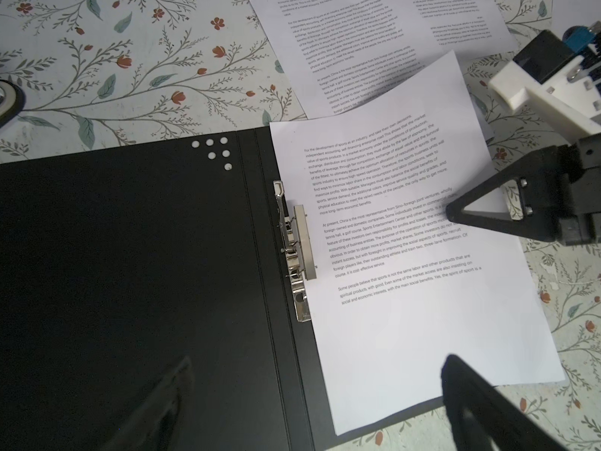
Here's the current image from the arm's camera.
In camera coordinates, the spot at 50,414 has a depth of 22.5 cm.
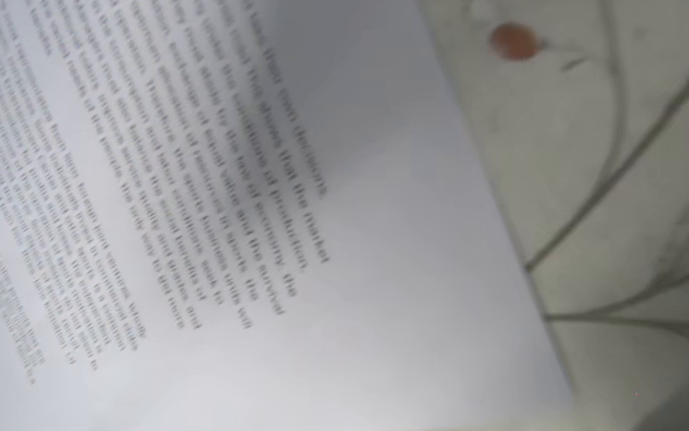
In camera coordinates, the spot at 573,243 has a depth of 8.9 cm.
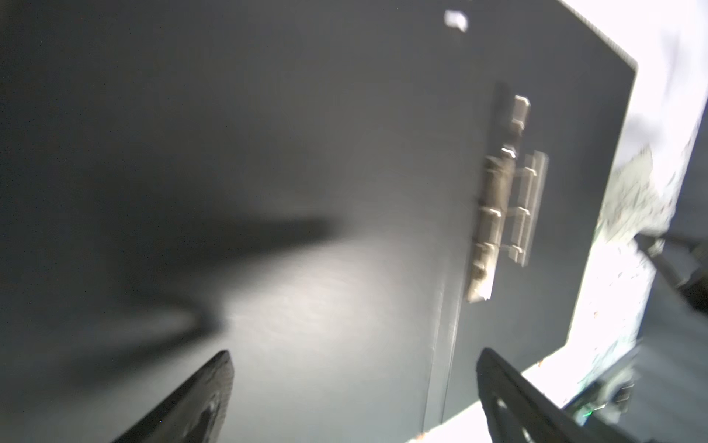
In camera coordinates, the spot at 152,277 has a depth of 9.3 cm.
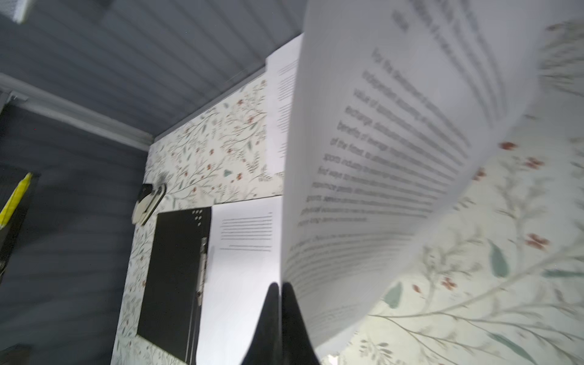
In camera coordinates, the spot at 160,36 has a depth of 46.6 cm.
